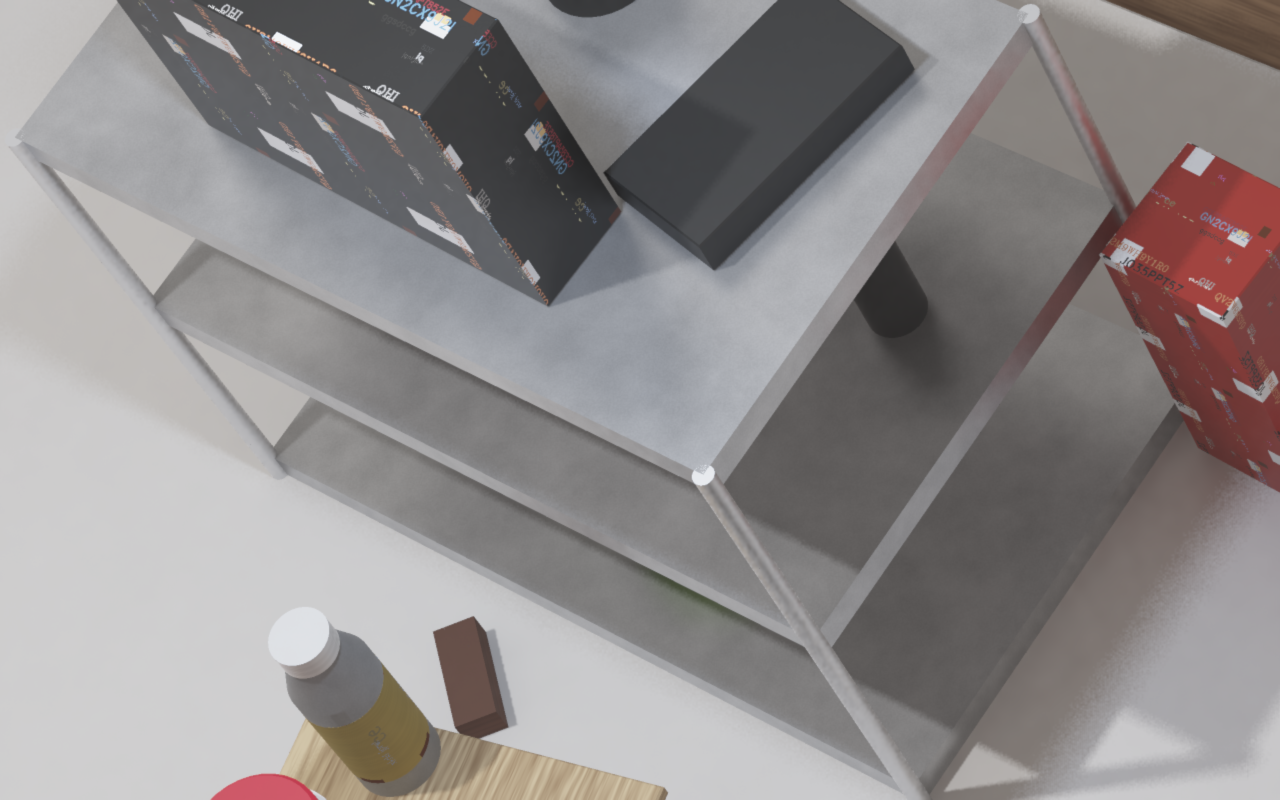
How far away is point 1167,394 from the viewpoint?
2.63 m

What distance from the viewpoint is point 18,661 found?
2.81 meters

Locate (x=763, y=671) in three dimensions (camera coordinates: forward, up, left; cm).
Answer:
(263.0, -13.2, -6.0)

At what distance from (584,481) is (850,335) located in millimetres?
142

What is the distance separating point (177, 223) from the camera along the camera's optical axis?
250.2 cm

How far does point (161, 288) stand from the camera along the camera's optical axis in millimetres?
2676

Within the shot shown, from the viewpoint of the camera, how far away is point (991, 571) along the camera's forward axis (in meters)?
2.62

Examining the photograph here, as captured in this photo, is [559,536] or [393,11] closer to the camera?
[393,11]

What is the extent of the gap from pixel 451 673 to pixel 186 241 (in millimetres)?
348

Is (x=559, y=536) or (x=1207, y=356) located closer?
(x=1207, y=356)

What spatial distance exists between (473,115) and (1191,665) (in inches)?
19.65

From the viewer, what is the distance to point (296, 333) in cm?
263.3

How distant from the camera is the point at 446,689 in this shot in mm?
2687

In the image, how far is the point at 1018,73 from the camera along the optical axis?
9.123 ft

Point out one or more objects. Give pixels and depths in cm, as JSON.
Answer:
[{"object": "box", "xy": [397, 120], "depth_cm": 229.3}]

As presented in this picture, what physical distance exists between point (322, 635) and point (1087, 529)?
39.7 cm

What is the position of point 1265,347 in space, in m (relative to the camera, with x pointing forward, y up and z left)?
(2.483, 0.024, -0.288)
